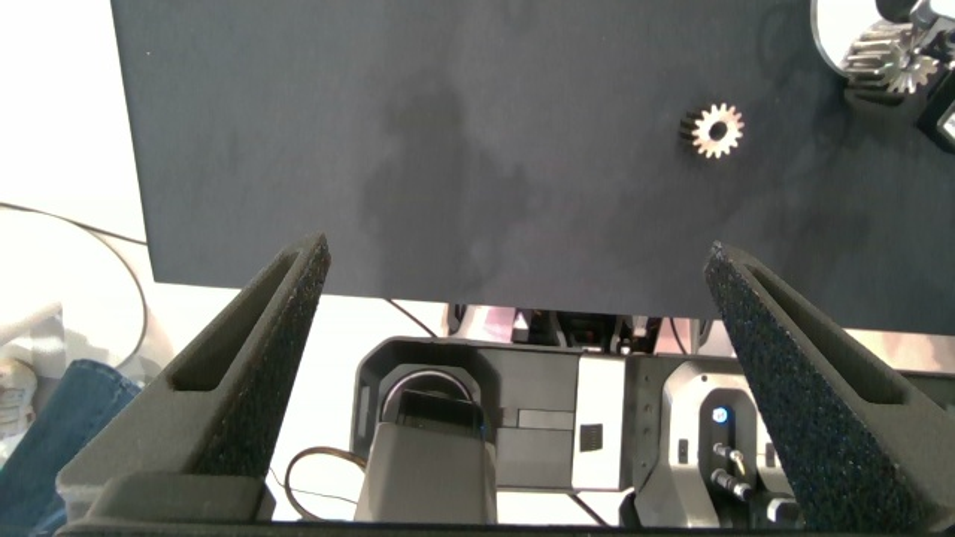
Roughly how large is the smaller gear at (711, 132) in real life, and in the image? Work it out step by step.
Actual size ≈ 4.3 cm
Opposite edges: (689, 140), (743, 122)
Size in the image = √((743 − 689)² + (140 − 122)²) = 57 px
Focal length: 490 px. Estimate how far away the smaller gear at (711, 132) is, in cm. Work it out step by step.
Depth = focal length × actual size ÷ size in the image = 490 × 4.3 ÷ 57 = 37.0 cm
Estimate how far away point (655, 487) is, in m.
0.532
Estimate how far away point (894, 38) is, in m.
0.369
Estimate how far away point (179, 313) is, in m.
1.275
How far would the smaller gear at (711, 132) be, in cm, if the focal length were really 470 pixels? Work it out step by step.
Depth = focal length × actual size ÷ size in the image = 470 × 4.3 ÷ 57 = 35.5 cm
